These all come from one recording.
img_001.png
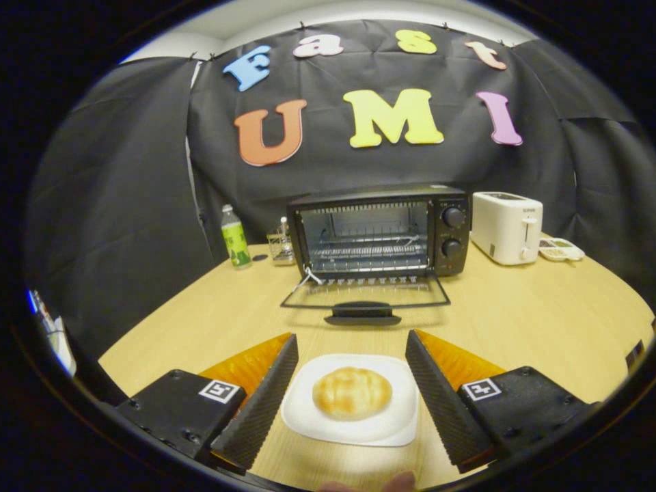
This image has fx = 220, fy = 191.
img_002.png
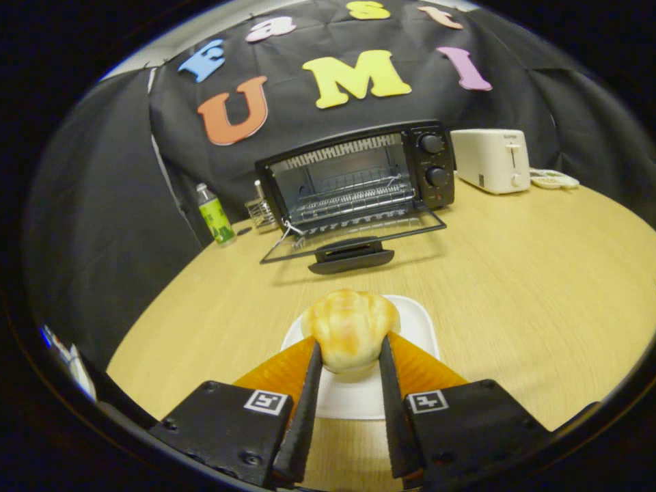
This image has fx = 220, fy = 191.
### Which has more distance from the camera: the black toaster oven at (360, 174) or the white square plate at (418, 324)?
My answer is the black toaster oven.

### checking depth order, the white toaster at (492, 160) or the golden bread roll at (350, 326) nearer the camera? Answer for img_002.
The golden bread roll is nearer.

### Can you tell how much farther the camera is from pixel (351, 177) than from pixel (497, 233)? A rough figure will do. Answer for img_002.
33 cm farther.

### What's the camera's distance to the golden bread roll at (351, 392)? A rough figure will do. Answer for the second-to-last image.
Looks like 17 cm.

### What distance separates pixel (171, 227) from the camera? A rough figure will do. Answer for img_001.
Looks like 75 cm.

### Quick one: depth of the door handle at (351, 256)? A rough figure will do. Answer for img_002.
It's roughly 28 cm from the lens.

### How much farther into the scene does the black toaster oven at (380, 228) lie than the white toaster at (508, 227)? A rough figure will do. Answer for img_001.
27 cm, approximately.

